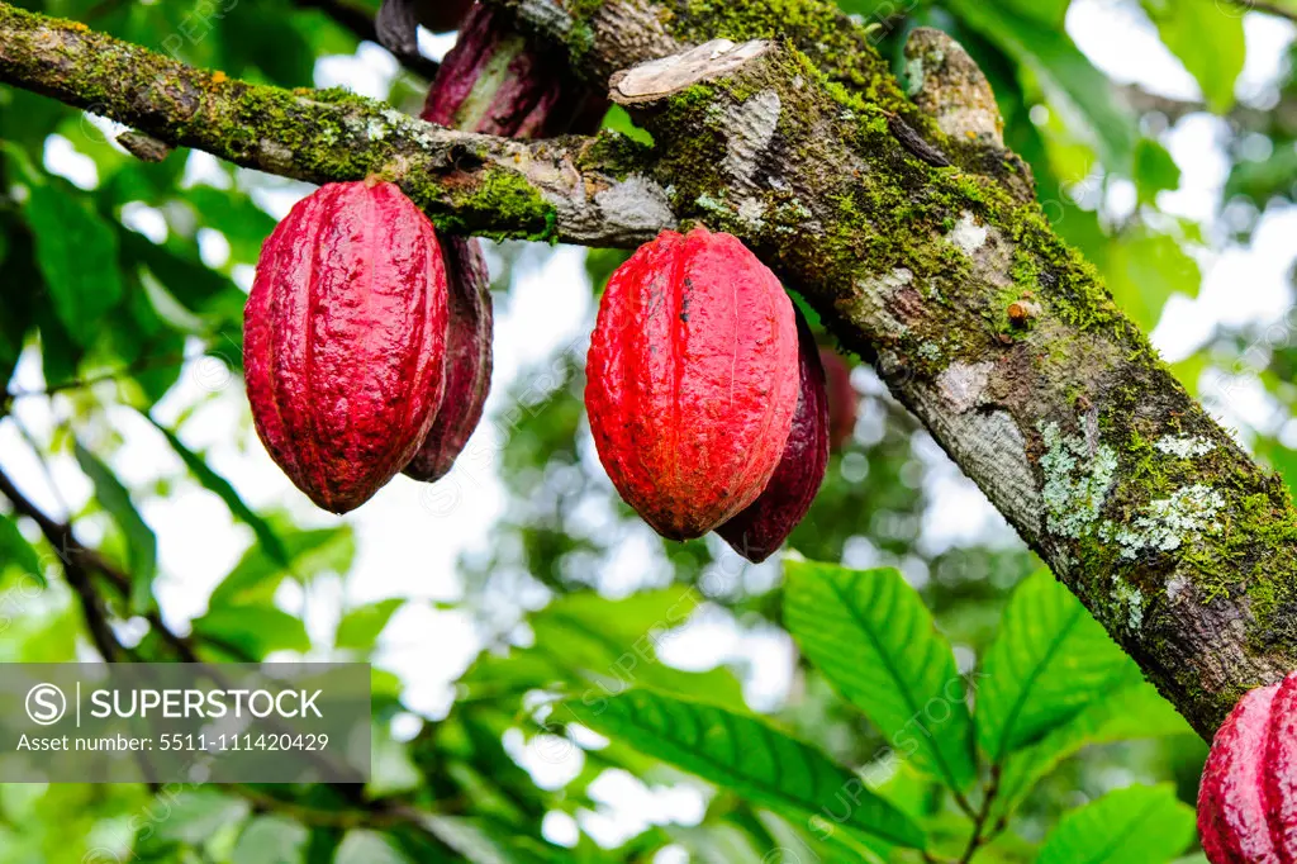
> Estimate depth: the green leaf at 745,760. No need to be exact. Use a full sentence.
From the viewpoint of this photo, the green leaf at 745,760 is 101 centimeters away.
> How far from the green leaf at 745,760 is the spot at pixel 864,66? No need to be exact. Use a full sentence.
The real-world distance between the spot at pixel 864,66 and the green leaf at 745,760 is approximately 40 centimeters.
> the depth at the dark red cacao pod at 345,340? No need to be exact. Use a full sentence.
In this image, the depth of the dark red cacao pod at 345,340 is roughly 82 centimeters.
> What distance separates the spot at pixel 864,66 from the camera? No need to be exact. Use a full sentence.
The camera sees the spot at pixel 864,66 at a depth of 92 centimeters.
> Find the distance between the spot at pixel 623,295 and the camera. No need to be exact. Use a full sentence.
The estimated depth of the spot at pixel 623,295 from the camera is 84 centimeters.
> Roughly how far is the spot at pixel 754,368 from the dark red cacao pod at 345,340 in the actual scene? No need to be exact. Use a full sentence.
The spot at pixel 754,368 and the dark red cacao pod at 345,340 sit about 19 centimeters from each other.
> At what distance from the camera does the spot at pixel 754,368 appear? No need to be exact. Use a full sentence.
Along the camera's viewing axis, the spot at pixel 754,368 is 82 centimeters out.
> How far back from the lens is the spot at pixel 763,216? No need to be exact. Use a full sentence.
In this image, the depth of the spot at pixel 763,216 is roughly 86 centimeters.
